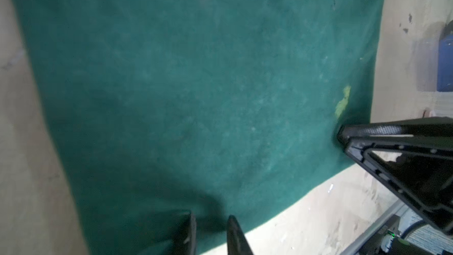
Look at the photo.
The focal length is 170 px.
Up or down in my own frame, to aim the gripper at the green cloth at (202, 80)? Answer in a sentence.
In the tool frame, the vertical direction toward the green cloth at (202, 80) is up.
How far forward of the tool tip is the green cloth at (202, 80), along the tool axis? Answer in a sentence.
In the pointing direction, the distance still to close between the jaws and the green cloth at (202, 80) is 0.8 in.
